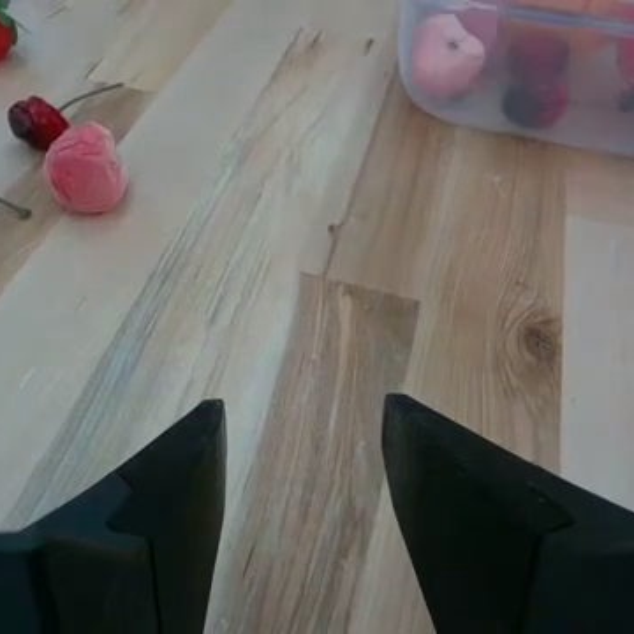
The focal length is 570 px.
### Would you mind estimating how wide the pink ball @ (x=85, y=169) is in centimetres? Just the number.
2.6

